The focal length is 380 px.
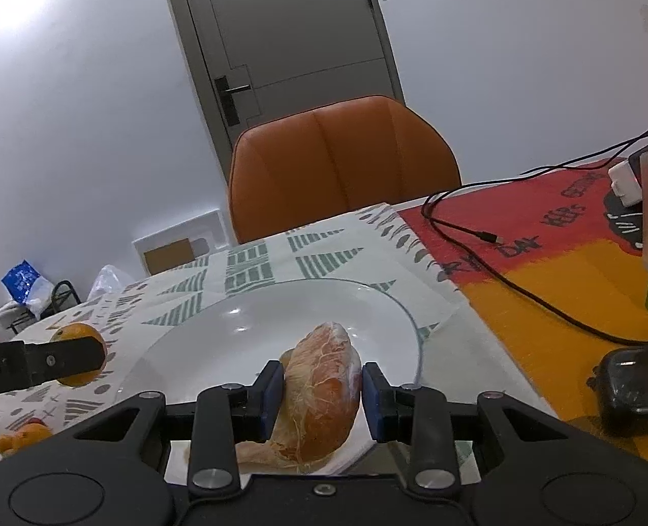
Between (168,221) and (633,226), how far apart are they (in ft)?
5.728

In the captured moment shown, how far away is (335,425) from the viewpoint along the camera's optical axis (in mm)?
109

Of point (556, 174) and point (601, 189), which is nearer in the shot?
point (601, 189)

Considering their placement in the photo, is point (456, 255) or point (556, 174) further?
point (556, 174)

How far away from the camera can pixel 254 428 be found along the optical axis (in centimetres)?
8.8

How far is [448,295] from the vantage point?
10.63 inches

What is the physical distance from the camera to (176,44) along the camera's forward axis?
1388 millimetres

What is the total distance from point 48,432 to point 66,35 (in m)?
1.881

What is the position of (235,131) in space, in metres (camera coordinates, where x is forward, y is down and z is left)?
(1.583, -0.587, 0.393)

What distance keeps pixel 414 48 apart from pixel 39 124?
174.9 cm

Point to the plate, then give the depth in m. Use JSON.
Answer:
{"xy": [238, 330], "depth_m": 0.295}

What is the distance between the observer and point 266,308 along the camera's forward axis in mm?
301

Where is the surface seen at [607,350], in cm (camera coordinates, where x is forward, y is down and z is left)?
(19.5, 5.6, -18.8)

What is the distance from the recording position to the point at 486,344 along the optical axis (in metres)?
0.215

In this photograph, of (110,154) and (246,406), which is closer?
(246,406)

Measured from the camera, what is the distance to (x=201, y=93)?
4.904 feet

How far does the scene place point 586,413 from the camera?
164mm

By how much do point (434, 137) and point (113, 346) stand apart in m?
0.689
